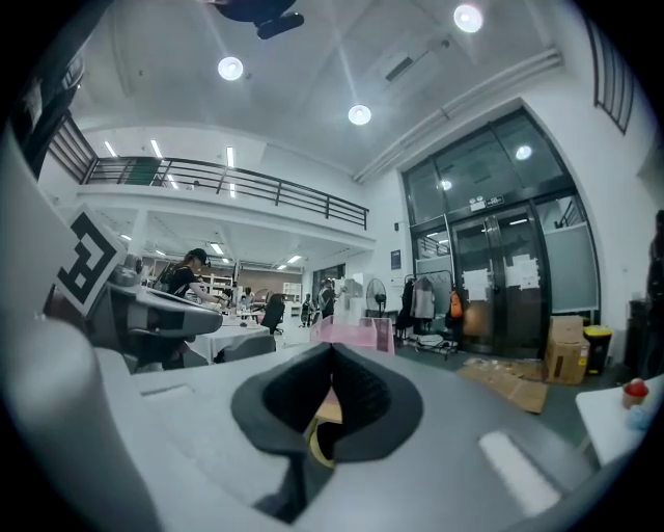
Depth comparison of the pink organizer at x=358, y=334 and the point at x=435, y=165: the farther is the point at x=435, y=165.
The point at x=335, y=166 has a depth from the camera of 4.38 m.
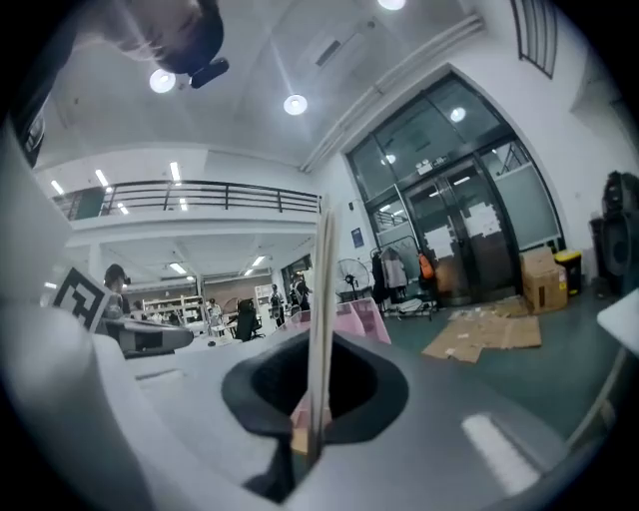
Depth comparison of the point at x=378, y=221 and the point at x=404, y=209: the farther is the point at x=378, y=221.
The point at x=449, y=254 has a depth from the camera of 2.26 m.
